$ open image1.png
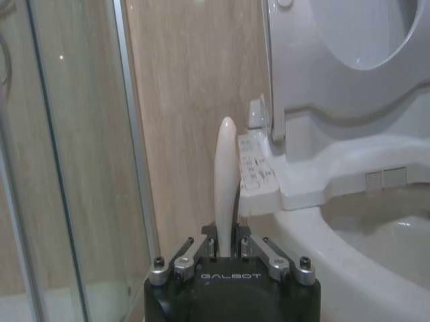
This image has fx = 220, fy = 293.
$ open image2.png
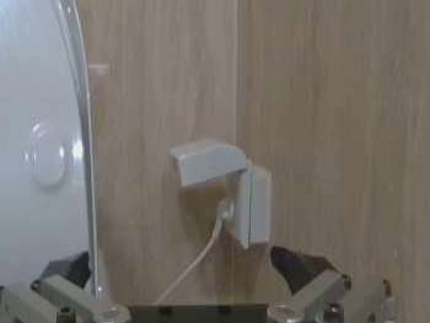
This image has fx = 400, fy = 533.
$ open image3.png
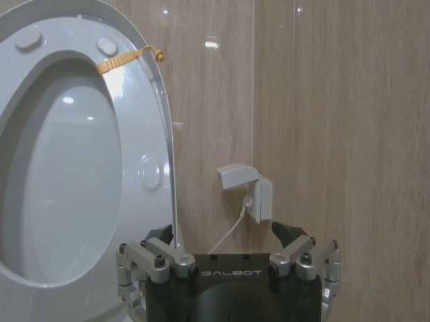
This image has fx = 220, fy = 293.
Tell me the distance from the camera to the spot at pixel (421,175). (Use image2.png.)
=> approx. 45.0 cm
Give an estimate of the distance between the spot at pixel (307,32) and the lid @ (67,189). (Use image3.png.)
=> approx. 59.5 cm
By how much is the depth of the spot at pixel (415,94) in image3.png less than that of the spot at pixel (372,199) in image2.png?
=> 20.9 cm
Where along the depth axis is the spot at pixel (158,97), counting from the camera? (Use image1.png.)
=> approx. 76.7 cm
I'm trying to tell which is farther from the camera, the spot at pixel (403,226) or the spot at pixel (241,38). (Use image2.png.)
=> the spot at pixel (241,38)
